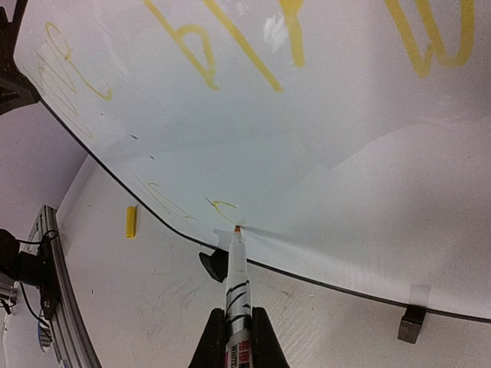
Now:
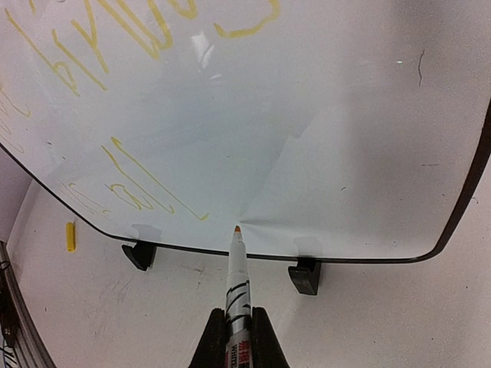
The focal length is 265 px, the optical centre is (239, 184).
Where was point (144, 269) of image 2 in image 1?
[220, 280]
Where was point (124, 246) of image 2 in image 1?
[202, 253]
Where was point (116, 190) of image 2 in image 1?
[218, 207]
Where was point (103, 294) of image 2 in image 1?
[164, 295]
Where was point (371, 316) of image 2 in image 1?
out of view
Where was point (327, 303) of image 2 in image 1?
[421, 352]
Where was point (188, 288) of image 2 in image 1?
[270, 311]
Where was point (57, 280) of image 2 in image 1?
[110, 265]
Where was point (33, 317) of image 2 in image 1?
[77, 296]
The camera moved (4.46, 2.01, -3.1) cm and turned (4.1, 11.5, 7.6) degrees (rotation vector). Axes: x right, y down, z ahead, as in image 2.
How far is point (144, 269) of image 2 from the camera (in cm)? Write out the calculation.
In image 1: (220, 280)
Lens distortion: too large to triangulate
Estimated depth ≈ 23.2 cm
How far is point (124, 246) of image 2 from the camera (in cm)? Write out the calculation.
In image 1: (202, 253)
Lens distortion: too large to triangulate
Estimated depth ≈ 22.4 cm
